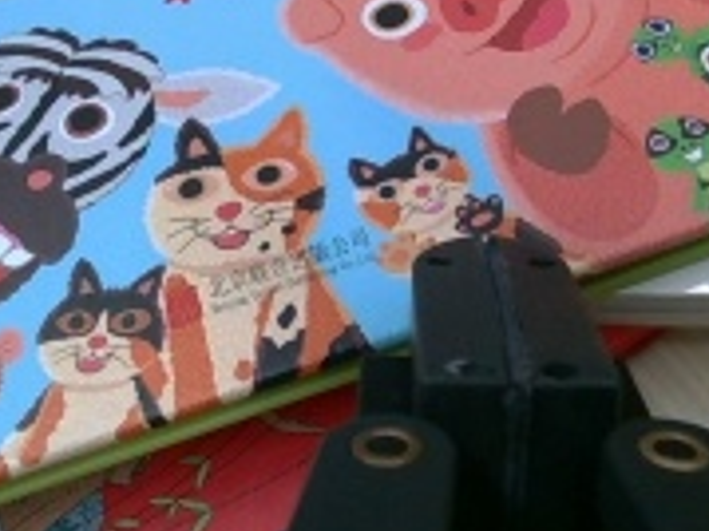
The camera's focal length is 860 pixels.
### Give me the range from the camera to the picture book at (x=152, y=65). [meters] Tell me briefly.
It's roughly 0.117 m from the lens.

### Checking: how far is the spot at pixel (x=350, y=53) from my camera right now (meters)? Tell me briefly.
Close to 0.114 m.

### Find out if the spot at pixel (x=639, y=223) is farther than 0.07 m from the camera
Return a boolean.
true

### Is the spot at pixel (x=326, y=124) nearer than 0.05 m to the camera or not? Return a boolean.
false

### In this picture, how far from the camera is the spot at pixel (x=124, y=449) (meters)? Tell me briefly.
About 0.093 m from the camera.

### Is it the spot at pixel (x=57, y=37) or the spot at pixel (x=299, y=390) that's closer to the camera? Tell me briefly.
The spot at pixel (x=299, y=390) is nearer the lens.

